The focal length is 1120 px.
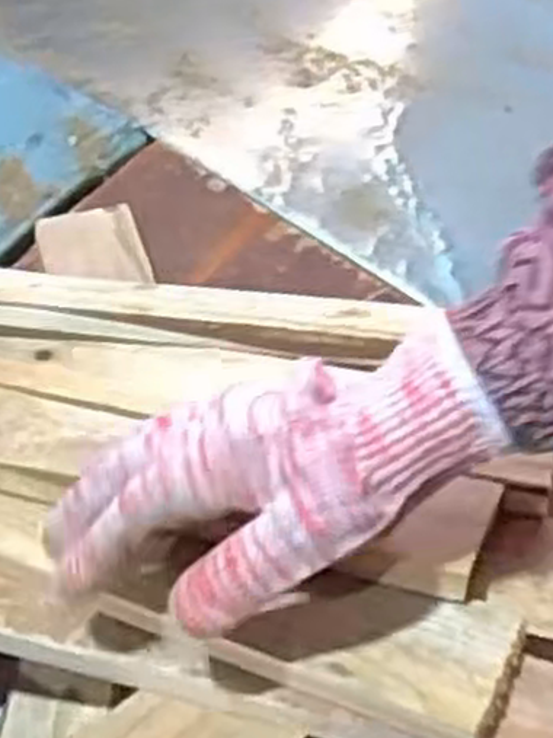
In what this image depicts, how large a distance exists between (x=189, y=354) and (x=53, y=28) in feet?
1.203

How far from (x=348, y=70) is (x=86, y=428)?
0.370m

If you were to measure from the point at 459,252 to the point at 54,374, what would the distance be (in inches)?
10.41

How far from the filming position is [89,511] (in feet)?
1.470

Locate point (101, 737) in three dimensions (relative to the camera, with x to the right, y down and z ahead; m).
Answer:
(-0.070, 0.145, 0.453)

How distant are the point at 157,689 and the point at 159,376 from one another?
0.160 metres

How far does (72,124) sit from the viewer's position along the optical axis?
0.749m

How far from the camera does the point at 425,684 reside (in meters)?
0.435

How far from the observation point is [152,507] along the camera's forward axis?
0.422 m

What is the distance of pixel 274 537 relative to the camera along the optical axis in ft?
1.330

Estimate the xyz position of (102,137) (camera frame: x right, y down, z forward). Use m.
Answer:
(-0.118, -0.157, 0.743)

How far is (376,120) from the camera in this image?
0.744m

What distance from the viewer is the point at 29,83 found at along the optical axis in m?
0.782

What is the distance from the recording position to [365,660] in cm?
44.4

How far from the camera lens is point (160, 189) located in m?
0.725

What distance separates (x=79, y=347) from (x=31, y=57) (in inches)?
12.56

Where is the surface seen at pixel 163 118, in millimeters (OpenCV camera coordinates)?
(-78, -174, 762)
